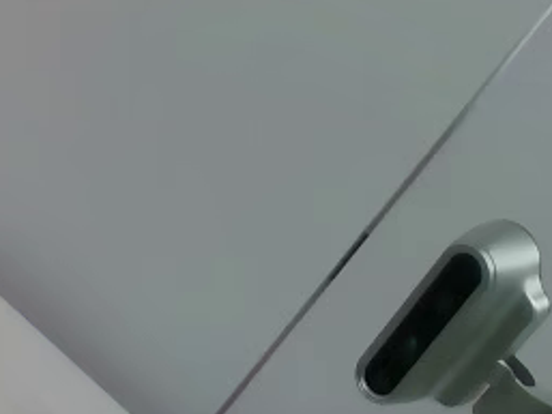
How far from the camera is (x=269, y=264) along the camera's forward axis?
91.8 cm

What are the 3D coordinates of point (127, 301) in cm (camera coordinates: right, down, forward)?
(-10.6, 6.8, 94.0)

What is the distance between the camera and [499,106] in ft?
2.92

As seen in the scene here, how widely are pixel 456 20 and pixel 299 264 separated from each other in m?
0.20

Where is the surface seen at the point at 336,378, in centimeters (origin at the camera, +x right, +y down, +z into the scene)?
(4.2, 11.9, 90.1)

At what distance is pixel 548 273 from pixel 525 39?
0.526 feet

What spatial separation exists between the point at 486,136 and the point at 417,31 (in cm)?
8.8

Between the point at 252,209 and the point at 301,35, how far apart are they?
12.8 cm

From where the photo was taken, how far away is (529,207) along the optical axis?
34.66 inches

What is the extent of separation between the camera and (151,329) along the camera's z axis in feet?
3.06

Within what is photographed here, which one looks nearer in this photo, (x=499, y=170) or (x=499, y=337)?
(x=499, y=337)

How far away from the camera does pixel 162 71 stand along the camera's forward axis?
3.109 feet

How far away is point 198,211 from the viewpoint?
933mm

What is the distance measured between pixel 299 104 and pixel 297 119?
0.42 inches

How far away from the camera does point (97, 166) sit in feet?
3.13

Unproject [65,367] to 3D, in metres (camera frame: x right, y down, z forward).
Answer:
(-0.143, 0.110, 0.894)

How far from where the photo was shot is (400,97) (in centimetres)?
90.7

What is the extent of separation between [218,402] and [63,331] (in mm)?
125

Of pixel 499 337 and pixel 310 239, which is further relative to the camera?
pixel 310 239

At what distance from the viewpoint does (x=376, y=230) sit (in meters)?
0.90
